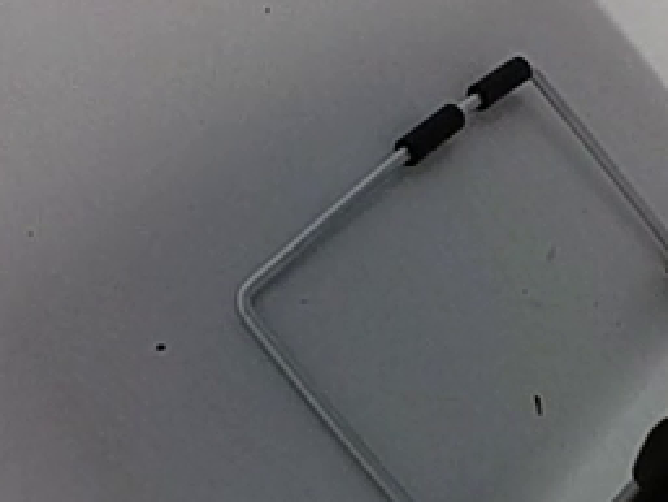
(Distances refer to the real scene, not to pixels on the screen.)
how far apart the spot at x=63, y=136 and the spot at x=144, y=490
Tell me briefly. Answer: It's about 4.2 inches.
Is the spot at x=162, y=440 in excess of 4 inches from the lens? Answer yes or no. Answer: Yes.
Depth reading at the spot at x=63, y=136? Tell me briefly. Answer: Estimated at 10.3 inches.
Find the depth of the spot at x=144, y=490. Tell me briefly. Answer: Depth: 9.0 inches.
